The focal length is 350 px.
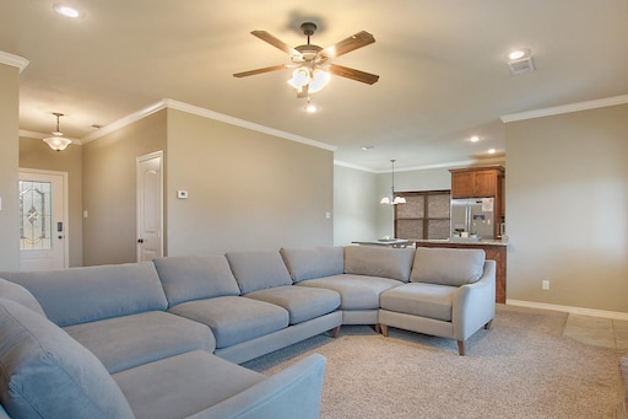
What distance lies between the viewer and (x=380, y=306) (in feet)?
11.2

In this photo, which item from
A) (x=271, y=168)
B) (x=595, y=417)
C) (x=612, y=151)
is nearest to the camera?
(x=595, y=417)

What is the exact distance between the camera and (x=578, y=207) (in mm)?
4365

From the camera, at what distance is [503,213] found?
708 centimetres

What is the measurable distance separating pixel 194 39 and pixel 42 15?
105 cm

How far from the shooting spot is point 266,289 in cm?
341

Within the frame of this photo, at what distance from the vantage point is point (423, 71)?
3.54 m

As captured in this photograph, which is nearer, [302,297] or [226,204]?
[302,297]

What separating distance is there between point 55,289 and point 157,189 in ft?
8.31

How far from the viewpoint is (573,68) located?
3.42 m

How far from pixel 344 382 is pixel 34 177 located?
628 cm

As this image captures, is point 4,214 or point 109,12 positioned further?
point 4,214

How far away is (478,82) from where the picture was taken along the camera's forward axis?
379cm

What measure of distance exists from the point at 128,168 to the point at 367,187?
6201mm

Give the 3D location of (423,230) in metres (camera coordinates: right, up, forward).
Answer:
(2.87, -0.56, 9.27)

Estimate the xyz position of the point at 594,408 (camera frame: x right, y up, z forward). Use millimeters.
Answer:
(1677, -1191, 2074)

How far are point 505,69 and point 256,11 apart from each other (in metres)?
2.42

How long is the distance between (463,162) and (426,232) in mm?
1965

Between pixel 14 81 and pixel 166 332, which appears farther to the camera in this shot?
pixel 14 81

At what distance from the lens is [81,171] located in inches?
254

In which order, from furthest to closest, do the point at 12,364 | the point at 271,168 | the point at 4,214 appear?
the point at 271,168 > the point at 4,214 > the point at 12,364

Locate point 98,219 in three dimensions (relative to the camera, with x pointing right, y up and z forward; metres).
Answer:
(-3.60, -0.17, 5.92)

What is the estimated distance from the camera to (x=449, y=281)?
11.8 ft
